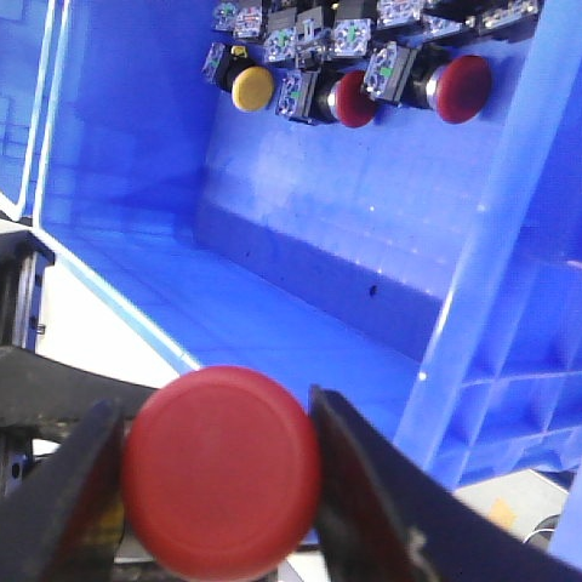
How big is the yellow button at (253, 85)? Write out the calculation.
Actual size ≈ 3.6 cm
Endpoints: (253, 67), (253, 110)
Size in the image = 110 − 67 = 43 px
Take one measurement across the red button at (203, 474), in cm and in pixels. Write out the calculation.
Actual size ≈ 3.3 cm
Endpoints: (123, 474), (319, 474)
Size in the image = 319 − 123 = 196 px
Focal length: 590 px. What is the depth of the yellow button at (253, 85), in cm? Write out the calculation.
Depth = focal length × actual size ÷ size in the image = 590 × 3.6 ÷ 43 = 49.4 cm
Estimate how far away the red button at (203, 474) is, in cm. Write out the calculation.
Depth = focal length × actual size ÷ size in the image = 590 × 3.3 ÷ 196 = 9.9 cm
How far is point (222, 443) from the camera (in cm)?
10.0
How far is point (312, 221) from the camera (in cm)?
47.7
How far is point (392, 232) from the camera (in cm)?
40.9
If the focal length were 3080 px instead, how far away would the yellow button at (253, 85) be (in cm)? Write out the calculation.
Depth = focal length × actual size ÷ size in the image = 3080 × 3.6 ÷ 43 = 257.9 cm
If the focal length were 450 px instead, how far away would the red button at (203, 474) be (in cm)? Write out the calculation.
Depth = focal length × actual size ÷ size in the image = 450 × 3.3 ÷ 196 = 7.6 cm
